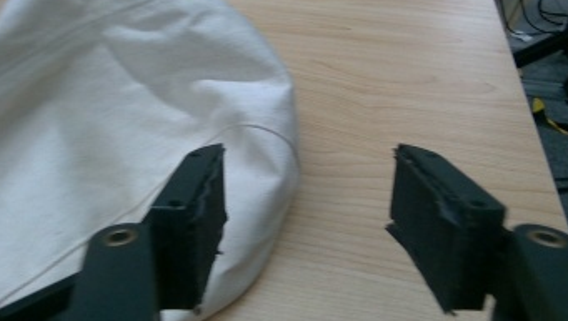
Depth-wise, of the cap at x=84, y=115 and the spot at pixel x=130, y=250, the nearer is the spot at pixel x=130, y=250.
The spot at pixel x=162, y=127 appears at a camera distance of 0.23 metres.
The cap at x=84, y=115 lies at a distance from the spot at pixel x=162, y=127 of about 0.05 metres.
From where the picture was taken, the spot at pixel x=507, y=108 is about 0.25 metres away.
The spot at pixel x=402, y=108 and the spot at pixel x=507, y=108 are 0.07 metres apart.
